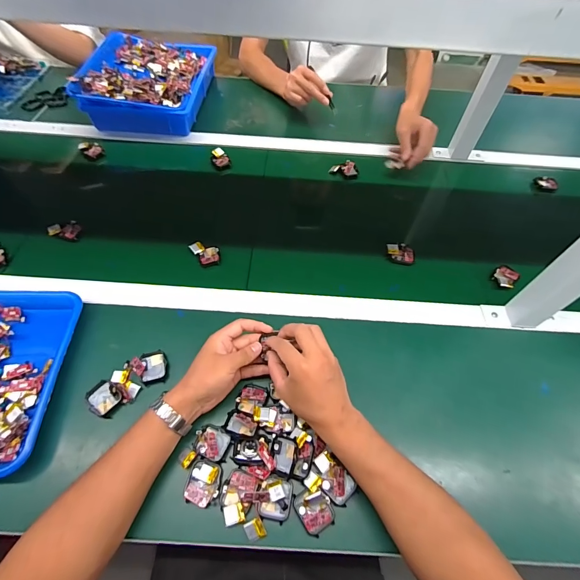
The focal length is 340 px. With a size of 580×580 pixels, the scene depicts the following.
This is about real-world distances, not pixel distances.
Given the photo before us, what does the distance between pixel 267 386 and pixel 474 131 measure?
0.671 m

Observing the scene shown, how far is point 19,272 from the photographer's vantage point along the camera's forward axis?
56.5cm

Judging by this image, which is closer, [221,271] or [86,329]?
[86,329]

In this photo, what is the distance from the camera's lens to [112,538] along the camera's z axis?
0.348 meters

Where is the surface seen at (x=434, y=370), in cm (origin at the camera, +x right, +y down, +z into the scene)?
(21.3, 11.9, 49.9)

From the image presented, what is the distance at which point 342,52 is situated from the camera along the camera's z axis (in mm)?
956

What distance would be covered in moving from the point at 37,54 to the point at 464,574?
1462 millimetres

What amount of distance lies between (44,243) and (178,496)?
46.8 centimetres

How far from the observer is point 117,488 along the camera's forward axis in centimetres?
35.4

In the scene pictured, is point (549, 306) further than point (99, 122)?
No

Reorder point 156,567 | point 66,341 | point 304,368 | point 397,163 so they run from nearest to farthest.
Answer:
point 304,368
point 66,341
point 156,567
point 397,163

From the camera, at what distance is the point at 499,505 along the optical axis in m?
0.402

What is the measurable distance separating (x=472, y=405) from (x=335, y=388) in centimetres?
22.1

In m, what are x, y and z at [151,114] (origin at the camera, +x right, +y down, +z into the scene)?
(-0.300, -0.379, 0.728)

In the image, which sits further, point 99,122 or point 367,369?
point 99,122

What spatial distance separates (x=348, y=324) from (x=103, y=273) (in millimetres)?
472

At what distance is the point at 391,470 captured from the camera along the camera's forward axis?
1.194 ft

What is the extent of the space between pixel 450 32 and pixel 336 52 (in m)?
0.850

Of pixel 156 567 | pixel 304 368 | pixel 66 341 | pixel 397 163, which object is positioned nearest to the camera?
pixel 304 368

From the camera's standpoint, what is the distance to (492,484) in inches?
16.34

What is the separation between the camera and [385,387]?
48.4 cm

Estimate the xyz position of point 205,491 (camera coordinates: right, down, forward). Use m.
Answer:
(-0.099, 0.235, 0.393)

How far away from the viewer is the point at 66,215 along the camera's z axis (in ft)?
3.627
